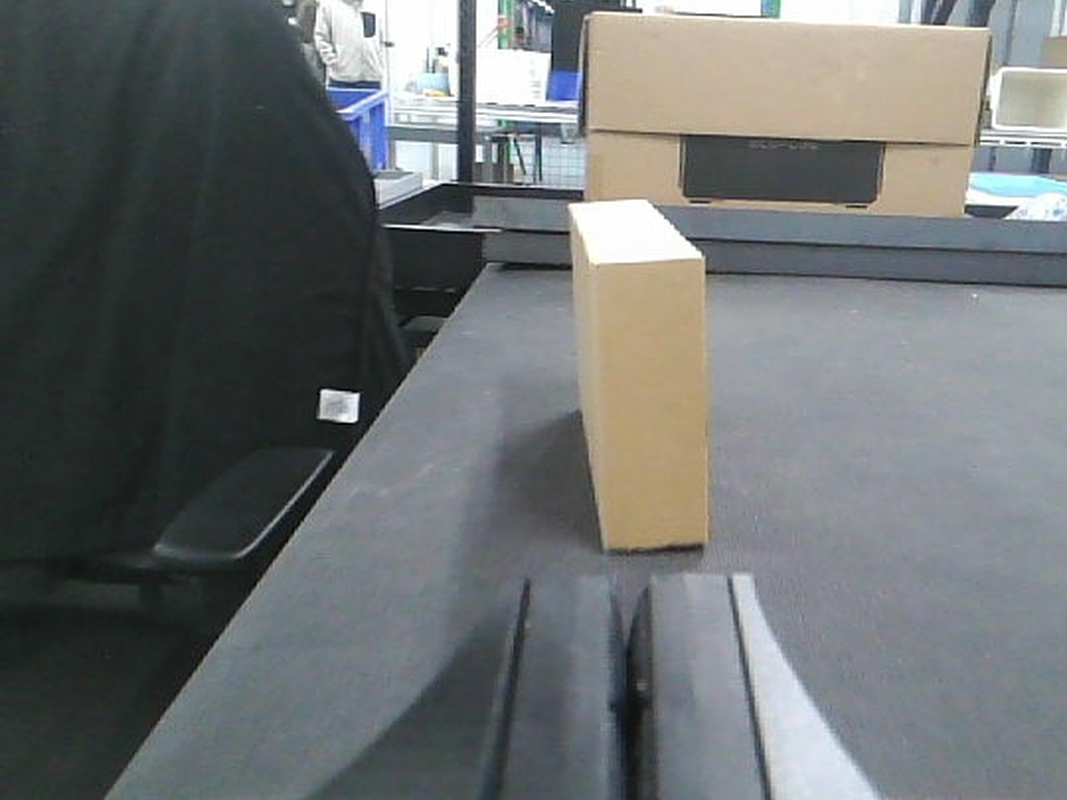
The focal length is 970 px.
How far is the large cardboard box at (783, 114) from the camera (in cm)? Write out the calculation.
True size ≈ 43.8 cm
Edge pixels: (586, 106), (977, 123)
Apparent size = √((977 - 586)² + (123 - 106)²) = 391 px
Depth = focal length · true size / apparent size = 970 · 43.8 / 391 = 108.7 cm
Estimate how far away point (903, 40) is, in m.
1.067
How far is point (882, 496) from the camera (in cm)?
55.7
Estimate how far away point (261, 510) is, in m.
0.773
